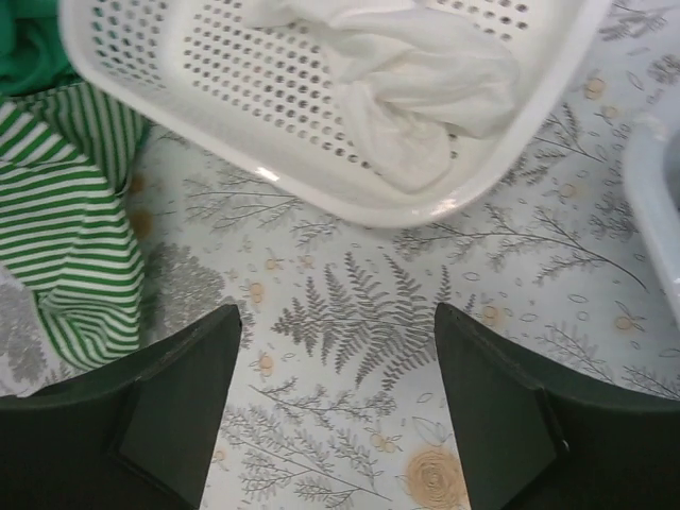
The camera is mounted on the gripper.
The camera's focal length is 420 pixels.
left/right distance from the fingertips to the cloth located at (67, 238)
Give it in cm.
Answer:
left: 21.4
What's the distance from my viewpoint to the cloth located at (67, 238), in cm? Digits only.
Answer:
32.6
